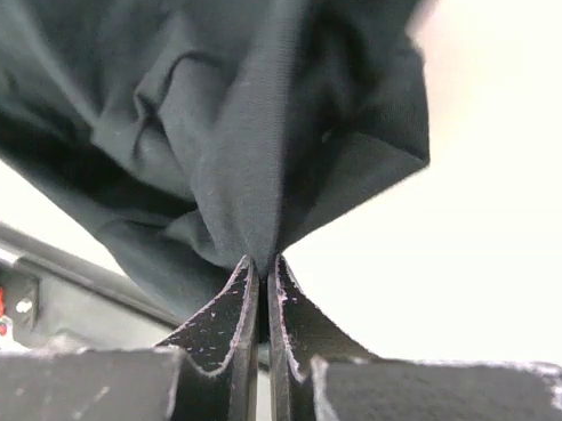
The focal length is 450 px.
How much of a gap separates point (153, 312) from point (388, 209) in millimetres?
275

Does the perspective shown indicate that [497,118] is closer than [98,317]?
Yes

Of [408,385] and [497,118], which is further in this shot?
[497,118]

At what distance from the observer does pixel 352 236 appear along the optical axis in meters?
0.37

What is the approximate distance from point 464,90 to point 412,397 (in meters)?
0.32

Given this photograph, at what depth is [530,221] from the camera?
1.033ft

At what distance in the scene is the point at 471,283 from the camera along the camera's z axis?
0.34 metres

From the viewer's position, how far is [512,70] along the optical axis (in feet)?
0.99

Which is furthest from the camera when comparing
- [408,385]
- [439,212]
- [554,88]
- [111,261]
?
[111,261]

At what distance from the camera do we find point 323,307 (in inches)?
15.46

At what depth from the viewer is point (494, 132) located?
314 millimetres

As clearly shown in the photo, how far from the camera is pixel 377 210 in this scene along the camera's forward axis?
0.36 metres

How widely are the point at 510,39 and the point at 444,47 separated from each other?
1.64 inches

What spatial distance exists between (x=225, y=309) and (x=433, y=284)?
0.29 meters

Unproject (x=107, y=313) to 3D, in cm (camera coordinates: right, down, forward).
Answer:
(-19.2, 11.4, 49.6)

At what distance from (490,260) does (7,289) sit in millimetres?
547

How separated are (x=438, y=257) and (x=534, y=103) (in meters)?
0.13

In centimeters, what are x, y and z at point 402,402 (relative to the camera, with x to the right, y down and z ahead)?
(0.9, 1.4, 3.2)

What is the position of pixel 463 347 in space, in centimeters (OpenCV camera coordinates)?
(14.2, 10.6, 35.0)

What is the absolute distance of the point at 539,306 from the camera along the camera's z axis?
32.3cm

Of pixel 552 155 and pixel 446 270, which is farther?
pixel 446 270

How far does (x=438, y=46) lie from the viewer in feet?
1.04

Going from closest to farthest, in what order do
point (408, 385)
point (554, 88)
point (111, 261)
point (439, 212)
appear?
1. point (408, 385)
2. point (554, 88)
3. point (439, 212)
4. point (111, 261)
